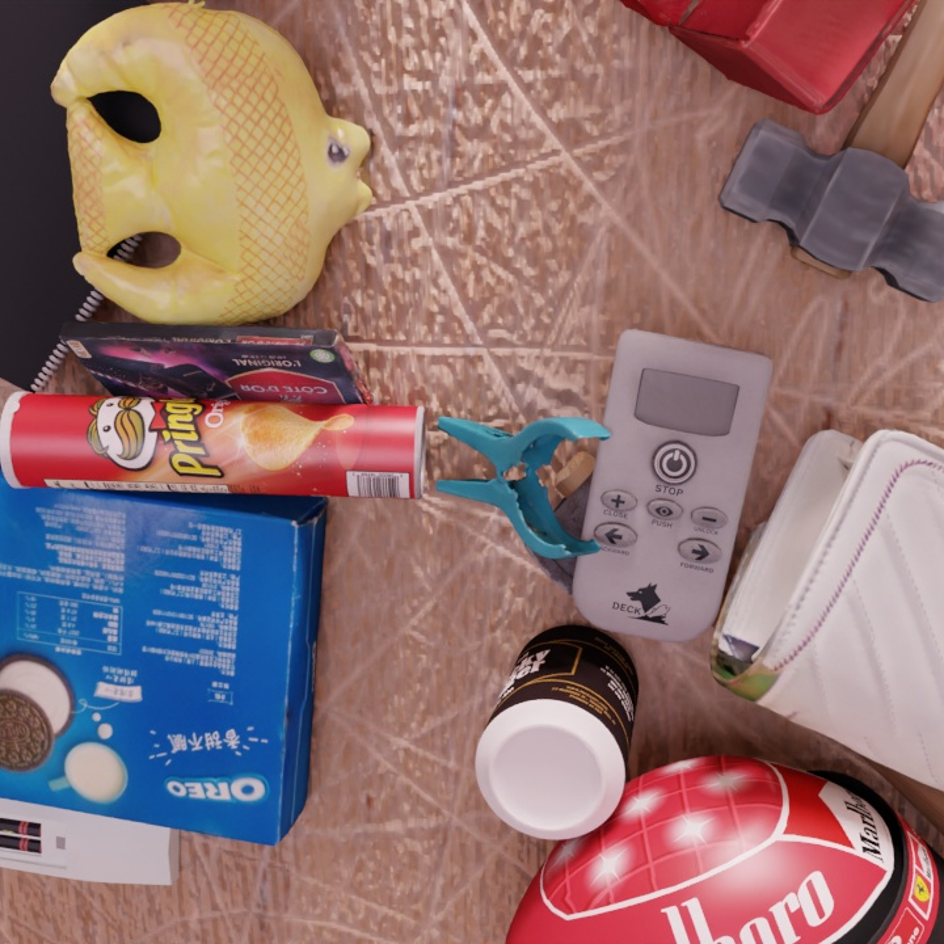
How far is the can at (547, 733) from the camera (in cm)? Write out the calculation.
Edge pixels: (556, 626), (556, 841)
Actual size across the line of sight ≈ 11.1 cm
Size in the image = 841 - 626 = 215 px
Focal length ≈ 1200 px
Depth = focal length * actual size / size in the image = 1200 * 11.1 / 215 = 62.0 cm
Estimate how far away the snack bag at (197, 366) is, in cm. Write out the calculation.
Edge pixels: (76, 358), (356, 366)
Actual size across the line of sight ≈ 15.0 cm
Size in the image = sqrt((356 - 76)^2 + (366 - 358)^2) = 280 px
Depth = focal length * actual size / size in the image = 1200 * 15.0 / 280 = 64.3 cm
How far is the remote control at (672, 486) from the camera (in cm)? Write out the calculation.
Edge pixels: (701, 342), (642, 638)
Actual size across the line of sight ≈ 14.7 cm
Size in the image = sqrt((701 - 642)^2 + (638 - 342)^2) = 302 px
Depth = focal length * actual size / size in the image = 1200 * 14.7 / 302 = 58.4 cm
